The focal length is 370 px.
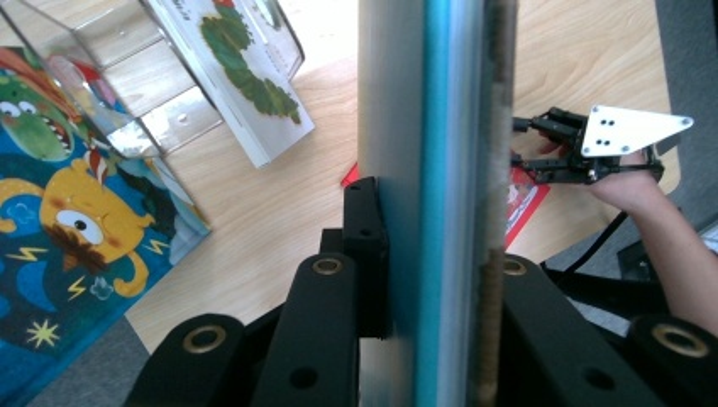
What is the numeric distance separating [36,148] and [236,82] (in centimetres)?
15.5

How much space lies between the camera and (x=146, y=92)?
0.380 m

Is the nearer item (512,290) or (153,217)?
(512,290)

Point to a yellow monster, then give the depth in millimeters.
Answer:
(77, 229), 274 millimeters

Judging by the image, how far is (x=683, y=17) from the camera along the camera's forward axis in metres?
1.361

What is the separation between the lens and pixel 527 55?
0.484 meters

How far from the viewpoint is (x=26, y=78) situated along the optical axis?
0.951ft

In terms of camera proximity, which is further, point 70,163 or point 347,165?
point 347,165

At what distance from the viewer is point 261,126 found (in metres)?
0.316

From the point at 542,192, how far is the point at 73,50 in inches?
22.44

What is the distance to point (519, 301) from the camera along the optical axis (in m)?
0.064

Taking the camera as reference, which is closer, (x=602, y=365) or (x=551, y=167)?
(x=602, y=365)

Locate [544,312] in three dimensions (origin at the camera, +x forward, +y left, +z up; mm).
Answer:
(61, -31, -18)

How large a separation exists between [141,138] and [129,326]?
34.72 inches

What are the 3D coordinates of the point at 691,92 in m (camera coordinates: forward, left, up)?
(1.433, -1.306, 0.434)

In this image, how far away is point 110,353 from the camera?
1.031 metres

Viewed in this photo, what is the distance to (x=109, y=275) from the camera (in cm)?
28.1

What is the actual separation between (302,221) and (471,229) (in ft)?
1.323

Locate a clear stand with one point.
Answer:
[127,77]

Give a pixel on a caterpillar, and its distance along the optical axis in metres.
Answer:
(246, 77), 0.327 metres
